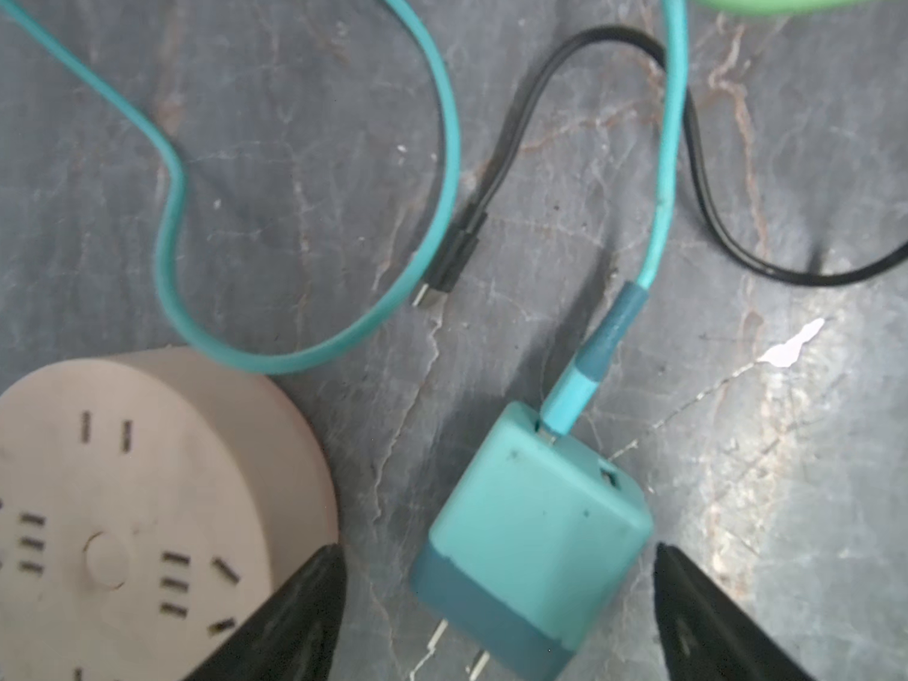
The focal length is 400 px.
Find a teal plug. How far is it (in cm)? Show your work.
Position in the image: (533, 547)
Opposite edges: (451, 493), (611, 599)
Span in pixels = √((611 − 451)² + (599 − 493)²) = 192 px
True span ≈ 4.0 cm
Distance = focal length × true span ÷ span in pixels = 400 × 4.0 ÷ 192 = 8.3 cm
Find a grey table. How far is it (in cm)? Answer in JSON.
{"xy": [864, 404], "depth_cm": 9.8}
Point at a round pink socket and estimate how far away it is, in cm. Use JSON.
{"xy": [115, 529], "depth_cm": 10.3}
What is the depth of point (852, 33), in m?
0.094
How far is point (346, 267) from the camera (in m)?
0.119
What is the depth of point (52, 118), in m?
0.134
